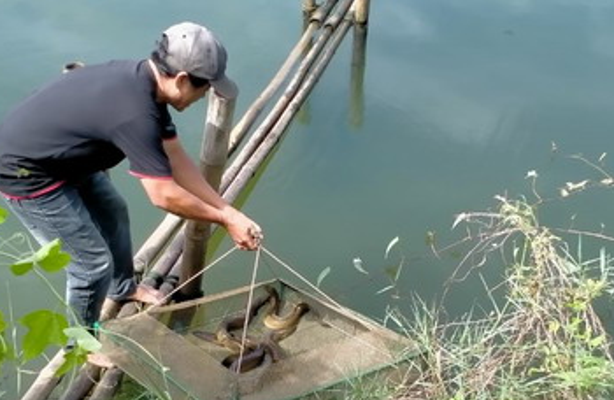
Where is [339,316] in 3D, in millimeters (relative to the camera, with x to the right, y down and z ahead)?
(107, 386, 3143)

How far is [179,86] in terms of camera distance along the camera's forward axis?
9.81ft

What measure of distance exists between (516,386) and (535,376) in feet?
1.64

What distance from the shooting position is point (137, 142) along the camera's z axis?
2.98 meters

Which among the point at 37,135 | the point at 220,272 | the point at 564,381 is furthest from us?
the point at 220,272

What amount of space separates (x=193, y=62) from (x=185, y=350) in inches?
34.8

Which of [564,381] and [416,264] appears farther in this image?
[416,264]

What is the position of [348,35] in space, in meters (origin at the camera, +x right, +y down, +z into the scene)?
(0.30, -1.20, 7.10)

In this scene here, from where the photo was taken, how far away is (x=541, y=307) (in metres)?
2.84

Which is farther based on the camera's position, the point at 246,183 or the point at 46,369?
the point at 246,183

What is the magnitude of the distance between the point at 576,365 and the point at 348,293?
6.42 feet

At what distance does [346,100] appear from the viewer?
6.47 metres

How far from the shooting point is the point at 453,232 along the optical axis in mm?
4960

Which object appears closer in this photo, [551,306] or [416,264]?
[551,306]

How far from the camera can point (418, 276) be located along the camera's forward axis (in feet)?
15.4

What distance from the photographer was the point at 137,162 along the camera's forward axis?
9.81ft

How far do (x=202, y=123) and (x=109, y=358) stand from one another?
112 inches

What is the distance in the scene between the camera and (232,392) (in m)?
2.72

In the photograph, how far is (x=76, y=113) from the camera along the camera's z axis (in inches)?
120

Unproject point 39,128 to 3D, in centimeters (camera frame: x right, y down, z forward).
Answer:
(-86, -23, 309)

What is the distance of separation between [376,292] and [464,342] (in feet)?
5.03

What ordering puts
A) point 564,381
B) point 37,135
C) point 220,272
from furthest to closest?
point 220,272
point 37,135
point 564,381

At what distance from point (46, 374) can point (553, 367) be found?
156 cm
